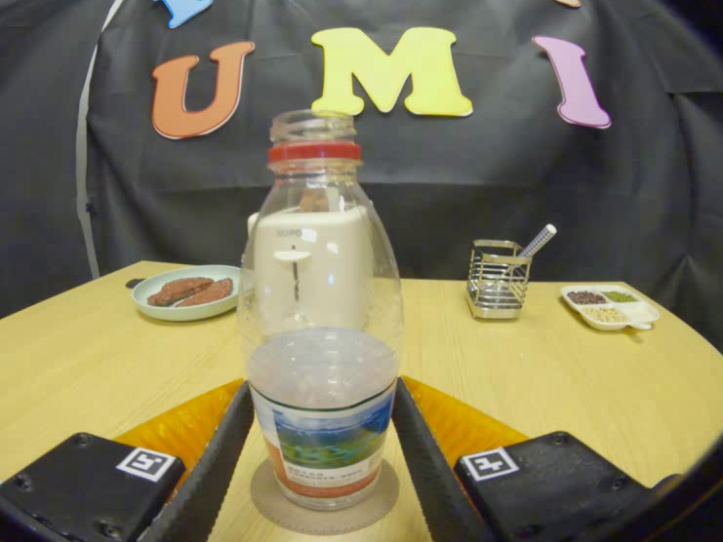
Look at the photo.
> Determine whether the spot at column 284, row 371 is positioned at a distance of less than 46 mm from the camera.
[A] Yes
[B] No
[B]
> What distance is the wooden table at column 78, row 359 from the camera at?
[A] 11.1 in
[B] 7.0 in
[A]
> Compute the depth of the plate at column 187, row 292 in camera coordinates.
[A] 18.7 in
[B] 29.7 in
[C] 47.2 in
[A]
